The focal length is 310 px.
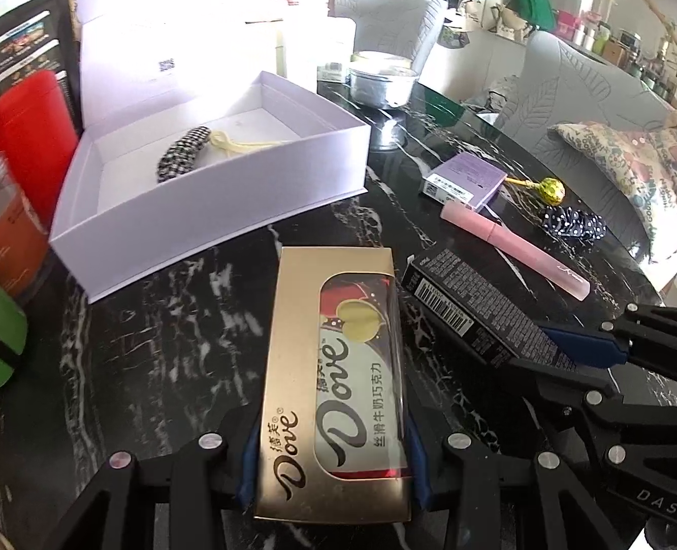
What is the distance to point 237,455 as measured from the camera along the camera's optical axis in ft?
0.231

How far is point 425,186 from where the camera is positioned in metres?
0.238

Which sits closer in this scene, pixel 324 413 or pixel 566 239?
pixel 324 413

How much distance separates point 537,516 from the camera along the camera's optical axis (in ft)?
0.146

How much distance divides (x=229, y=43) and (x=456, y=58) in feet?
6.950

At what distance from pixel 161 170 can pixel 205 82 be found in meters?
0.153

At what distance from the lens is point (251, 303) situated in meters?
0.171

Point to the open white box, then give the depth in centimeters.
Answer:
[211,221], 18.5 centimeters

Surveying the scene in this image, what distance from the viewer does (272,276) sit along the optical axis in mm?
184

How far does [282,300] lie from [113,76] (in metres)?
0.373

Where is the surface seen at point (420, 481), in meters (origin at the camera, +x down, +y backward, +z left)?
(0.054, -0.067, -0.022)

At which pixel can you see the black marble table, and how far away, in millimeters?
(155, 343), 150 millimeters

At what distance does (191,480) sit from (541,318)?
20.9 centimetres

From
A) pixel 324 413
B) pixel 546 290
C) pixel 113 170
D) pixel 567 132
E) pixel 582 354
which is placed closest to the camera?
pixel 324 413

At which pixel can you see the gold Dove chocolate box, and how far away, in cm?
(333, 379), 8.9 cm

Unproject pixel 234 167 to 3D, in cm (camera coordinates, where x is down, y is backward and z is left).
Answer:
(-6.4, -16.8, 6.0)

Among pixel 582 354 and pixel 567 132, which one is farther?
pixel 567 132

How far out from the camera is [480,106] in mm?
1654

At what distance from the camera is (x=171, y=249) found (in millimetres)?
181

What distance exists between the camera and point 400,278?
18.8 centimetres
